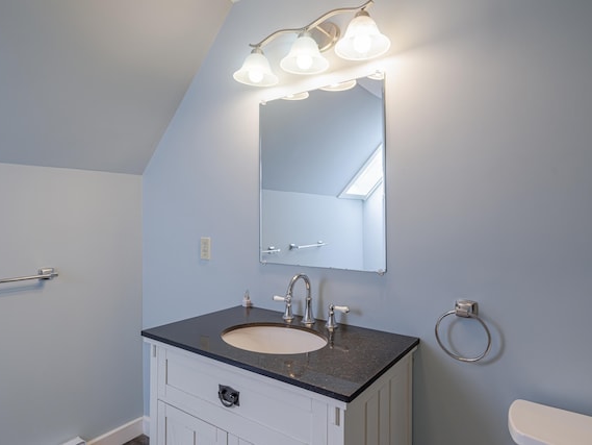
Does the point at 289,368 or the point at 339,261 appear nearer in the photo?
the point at 289,368

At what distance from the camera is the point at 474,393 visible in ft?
3.85

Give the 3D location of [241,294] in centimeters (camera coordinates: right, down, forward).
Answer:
(-26, 35, 178)

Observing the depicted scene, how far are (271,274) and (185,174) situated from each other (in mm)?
774

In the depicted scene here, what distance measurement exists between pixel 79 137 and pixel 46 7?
1.98 feet

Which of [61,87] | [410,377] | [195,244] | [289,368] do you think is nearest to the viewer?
[289,368]

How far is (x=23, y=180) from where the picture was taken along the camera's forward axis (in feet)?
5.79

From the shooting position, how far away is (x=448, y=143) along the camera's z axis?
122cm

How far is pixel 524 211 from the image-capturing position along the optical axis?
109 cm

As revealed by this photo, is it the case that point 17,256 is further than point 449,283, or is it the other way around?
point 17,256

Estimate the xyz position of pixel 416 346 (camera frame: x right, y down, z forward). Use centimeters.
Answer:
(42, 43, 127)

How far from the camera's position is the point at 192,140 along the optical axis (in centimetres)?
197

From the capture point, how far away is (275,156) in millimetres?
1688

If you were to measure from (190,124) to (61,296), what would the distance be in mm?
1118

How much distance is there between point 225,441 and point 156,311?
121cm

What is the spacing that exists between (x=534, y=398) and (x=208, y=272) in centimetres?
145

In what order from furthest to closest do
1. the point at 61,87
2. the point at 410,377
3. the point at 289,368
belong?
the point at 61,87 > the point at 410,377 > the point at 289,368

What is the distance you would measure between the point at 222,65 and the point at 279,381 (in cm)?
151

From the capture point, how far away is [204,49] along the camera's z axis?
6.12 ft

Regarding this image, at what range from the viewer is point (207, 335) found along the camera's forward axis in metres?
1.33

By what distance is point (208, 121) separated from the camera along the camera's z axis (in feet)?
6.23

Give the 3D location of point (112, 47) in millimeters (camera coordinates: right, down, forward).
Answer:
(-800, -764, 1615)

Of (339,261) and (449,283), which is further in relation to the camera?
(339,261)
